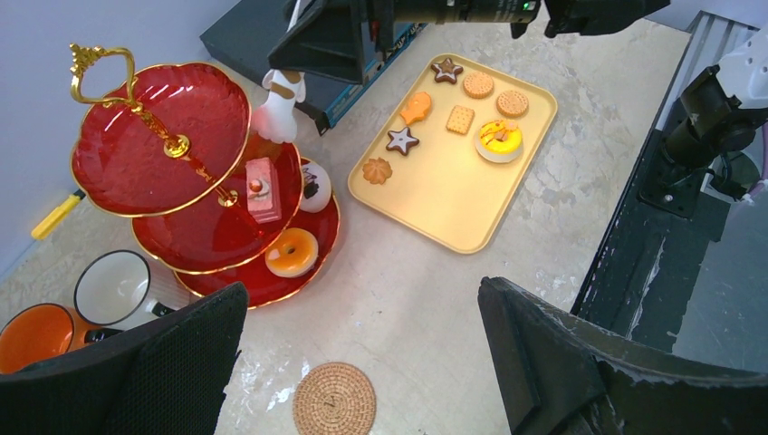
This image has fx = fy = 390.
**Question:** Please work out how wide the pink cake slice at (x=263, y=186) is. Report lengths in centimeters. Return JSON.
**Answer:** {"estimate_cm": 3.2}

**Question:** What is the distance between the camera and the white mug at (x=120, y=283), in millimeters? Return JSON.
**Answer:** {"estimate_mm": 460}

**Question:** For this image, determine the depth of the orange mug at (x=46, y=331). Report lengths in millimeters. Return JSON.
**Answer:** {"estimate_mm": 459}

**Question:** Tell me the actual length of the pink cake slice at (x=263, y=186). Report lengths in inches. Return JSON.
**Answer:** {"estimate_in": 2.8}

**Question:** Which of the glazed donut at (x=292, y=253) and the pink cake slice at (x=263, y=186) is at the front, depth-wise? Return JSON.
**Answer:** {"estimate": "pink cake slice"}

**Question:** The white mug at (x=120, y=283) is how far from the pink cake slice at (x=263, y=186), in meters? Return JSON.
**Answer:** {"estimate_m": 0.220}

